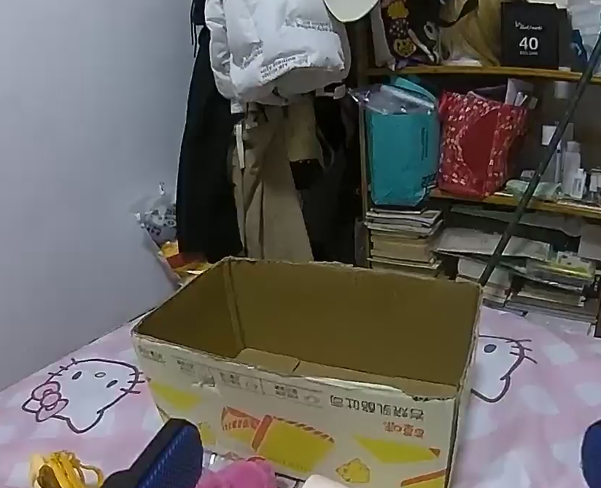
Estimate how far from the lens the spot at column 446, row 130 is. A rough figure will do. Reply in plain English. About 1.06 m from the camera.
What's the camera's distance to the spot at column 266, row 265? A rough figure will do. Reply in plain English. 0.42 m.
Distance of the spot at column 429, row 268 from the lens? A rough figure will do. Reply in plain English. Maybe 1.18 m.
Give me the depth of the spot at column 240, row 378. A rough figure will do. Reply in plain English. About 0.28 m.
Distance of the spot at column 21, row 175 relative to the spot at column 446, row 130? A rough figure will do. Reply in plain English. They're about 1.14 m apart.
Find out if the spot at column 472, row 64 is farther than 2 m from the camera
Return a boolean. False
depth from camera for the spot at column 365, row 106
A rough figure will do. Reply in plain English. About 1.08 m from the camera.
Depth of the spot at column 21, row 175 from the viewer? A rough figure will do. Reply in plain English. About 1.06 m.
